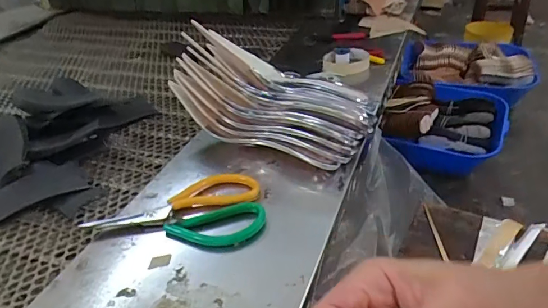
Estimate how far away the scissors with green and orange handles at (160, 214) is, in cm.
46.5
